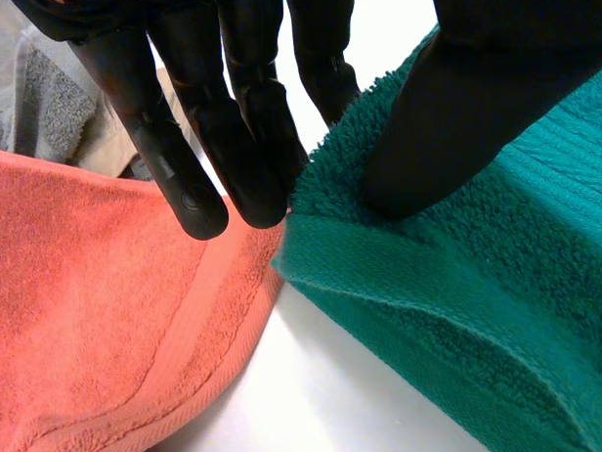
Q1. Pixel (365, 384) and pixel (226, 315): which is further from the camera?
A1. pixel (226, 315)

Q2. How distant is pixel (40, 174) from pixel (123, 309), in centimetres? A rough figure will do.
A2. 13

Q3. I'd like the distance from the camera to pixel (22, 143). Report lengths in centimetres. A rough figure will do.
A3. 30

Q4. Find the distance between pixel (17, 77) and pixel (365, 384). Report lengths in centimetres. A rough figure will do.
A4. 32

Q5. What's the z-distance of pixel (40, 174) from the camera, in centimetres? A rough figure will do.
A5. 30

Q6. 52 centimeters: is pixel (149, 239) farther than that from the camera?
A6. No.

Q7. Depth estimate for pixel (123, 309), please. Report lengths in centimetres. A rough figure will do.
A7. 27

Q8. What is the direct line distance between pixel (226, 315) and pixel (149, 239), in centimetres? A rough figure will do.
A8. 12

